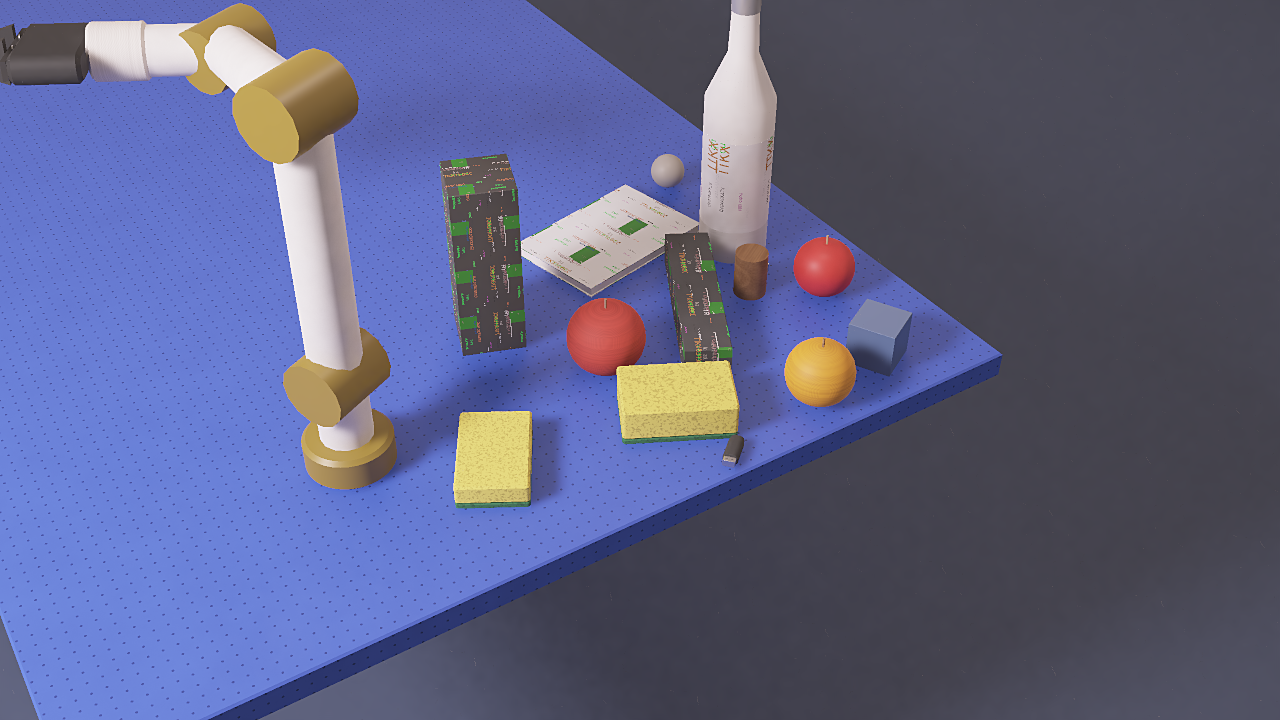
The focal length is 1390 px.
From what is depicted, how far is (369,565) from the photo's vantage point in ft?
3.89

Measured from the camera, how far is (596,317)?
4.409 feet

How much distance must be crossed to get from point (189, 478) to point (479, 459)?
268 millimetres

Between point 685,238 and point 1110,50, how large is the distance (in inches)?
88.84

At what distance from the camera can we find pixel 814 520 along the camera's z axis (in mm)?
2134

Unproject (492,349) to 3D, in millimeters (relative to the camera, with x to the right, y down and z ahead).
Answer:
(-150, -11, 1411)

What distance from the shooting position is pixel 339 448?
49.00 inches

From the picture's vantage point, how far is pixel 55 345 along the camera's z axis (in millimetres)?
1417

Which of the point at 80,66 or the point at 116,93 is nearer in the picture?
the point at 80,66

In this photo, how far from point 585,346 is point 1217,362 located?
1.53 meters

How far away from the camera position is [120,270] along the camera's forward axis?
1.52m

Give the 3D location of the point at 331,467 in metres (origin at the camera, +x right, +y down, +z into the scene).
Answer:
(-0.275, 0.096, 1.236)

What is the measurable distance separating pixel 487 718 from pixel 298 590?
743 mm

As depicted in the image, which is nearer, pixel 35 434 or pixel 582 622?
pixel 35 434

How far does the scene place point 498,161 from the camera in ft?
4.39

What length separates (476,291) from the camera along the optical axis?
4.468 feet

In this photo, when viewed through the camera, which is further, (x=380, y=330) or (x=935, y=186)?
(x=935, y=186)
